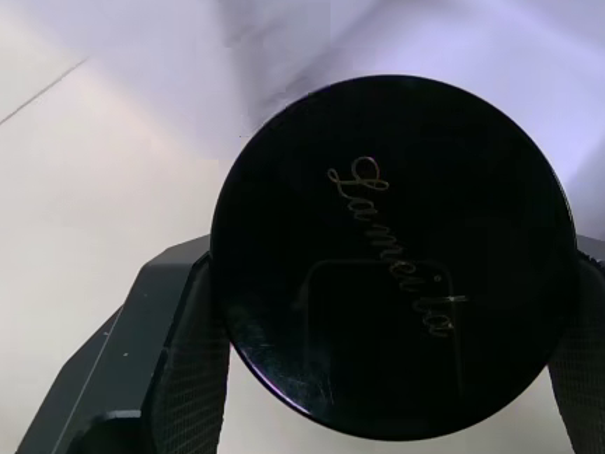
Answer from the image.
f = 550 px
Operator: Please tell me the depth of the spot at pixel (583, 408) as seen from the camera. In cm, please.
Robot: around 7.5 cm
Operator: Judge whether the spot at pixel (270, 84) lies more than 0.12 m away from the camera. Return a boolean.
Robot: true
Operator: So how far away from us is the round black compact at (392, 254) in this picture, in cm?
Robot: around 7.7 cm
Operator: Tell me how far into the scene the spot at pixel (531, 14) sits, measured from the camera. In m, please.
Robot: around 0.245 m
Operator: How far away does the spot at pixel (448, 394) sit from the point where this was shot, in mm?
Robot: around 76 mm
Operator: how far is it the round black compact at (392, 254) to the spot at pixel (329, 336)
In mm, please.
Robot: around 14 mm
